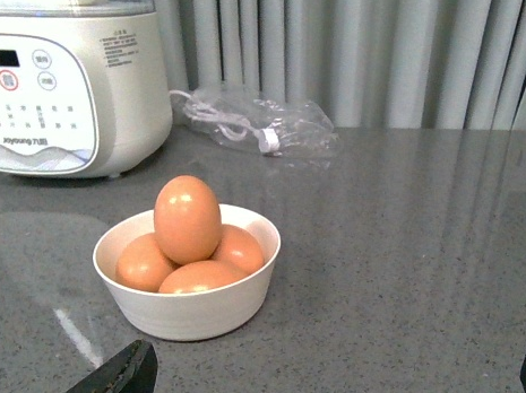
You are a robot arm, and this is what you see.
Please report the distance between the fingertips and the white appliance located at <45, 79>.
436 millimeters.
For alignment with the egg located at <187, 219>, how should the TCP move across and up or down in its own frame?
74 millimeters to the left, then 49 millimeters down.
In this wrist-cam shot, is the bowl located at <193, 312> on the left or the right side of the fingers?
Left.
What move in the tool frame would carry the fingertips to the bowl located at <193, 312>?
65 millimeters to the left, then 87 millimeters down, then 128 millimeters forward.
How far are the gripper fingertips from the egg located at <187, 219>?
192 millimeters.
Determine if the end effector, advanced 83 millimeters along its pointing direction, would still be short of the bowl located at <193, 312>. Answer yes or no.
Yes.
